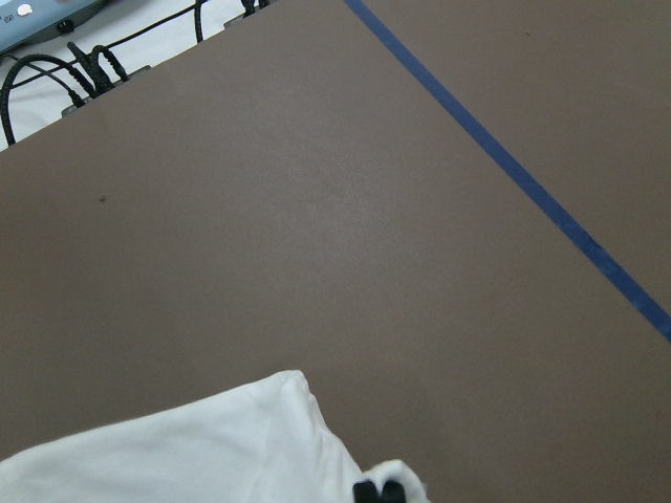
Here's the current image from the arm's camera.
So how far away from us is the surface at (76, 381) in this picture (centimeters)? Roughly 25.8 centimetres.
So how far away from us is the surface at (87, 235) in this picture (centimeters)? Roughly 29.5 centimetres.
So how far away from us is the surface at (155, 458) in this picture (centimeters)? Roughly 23.7 centimetres.
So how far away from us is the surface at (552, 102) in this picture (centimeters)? Roughly 29.9 centimetres.
